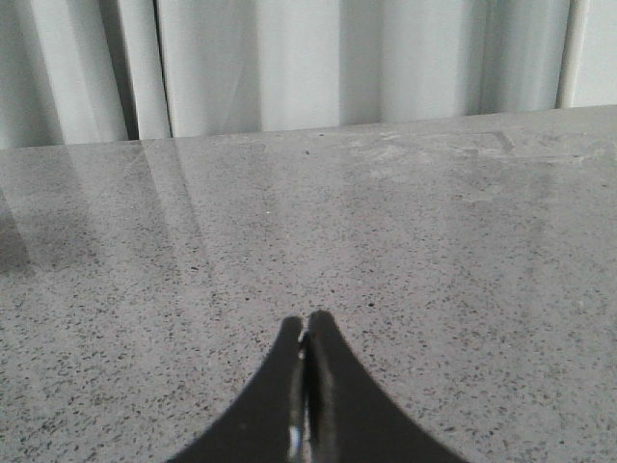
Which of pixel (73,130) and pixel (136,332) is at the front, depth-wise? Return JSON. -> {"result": "pixel (136,332)"}
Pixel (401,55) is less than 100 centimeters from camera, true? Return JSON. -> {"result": true}
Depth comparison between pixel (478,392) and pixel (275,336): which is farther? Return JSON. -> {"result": "pixel (275,336)"}
